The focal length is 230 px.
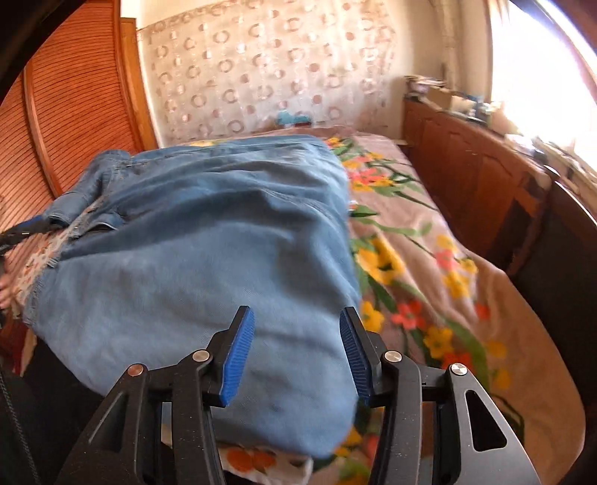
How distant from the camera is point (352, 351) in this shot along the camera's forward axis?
0.09 m

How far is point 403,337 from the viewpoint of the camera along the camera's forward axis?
0.32 meters

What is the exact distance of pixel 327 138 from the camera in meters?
1.12

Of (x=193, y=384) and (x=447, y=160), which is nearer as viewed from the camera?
(x=193, y=384)

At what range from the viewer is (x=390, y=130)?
1643 millimetres

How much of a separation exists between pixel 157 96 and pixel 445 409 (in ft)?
8.13

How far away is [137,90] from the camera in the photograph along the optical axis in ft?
4.33

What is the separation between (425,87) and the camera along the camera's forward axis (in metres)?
1.15

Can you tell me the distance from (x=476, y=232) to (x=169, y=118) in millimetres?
2502

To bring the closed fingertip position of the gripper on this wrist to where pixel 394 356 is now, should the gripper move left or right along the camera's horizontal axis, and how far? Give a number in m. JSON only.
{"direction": "right", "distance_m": 0.035}

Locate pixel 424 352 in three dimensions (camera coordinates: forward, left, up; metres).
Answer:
(0.294, -0.195, -0.147)

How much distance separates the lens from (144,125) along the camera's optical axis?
5.162 ft

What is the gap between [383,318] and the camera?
0.35 metres

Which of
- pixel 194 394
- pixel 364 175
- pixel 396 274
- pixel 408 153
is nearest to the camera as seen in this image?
pixel 194 394

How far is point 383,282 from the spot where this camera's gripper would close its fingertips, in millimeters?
323

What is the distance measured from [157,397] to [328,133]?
4.404 ft

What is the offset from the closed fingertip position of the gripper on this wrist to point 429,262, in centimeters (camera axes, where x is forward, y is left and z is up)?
(29.4, -27.4, 2.4)

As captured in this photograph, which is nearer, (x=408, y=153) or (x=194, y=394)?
(x=194, y=394)

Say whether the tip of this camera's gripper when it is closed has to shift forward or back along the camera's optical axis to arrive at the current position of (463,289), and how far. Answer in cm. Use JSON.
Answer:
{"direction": "forward", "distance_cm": 22.9}

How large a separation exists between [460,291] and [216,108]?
211.8cm

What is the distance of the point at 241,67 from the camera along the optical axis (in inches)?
54.94

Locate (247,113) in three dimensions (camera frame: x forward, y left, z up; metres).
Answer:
(1.699, 0.412, 1.217)

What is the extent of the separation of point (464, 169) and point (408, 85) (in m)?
1.02

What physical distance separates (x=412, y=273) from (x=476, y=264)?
0.17 metres

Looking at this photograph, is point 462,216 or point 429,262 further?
point 462,216

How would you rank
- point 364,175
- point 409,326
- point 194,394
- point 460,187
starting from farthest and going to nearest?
point 460,187 > point 364,175 > point 409,326 > point 194,394

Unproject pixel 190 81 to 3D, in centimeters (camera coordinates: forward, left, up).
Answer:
(143.9, 91.4, 150.9)
